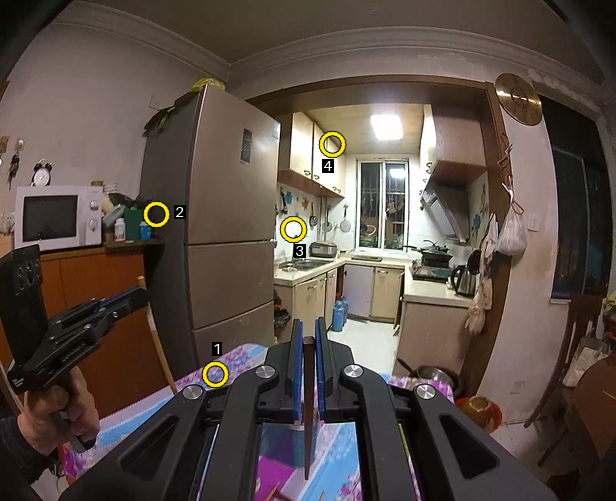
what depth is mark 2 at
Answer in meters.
0.96 m
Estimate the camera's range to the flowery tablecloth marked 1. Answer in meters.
0.65 m
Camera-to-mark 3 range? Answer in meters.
2.81 m
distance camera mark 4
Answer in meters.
2.71 m
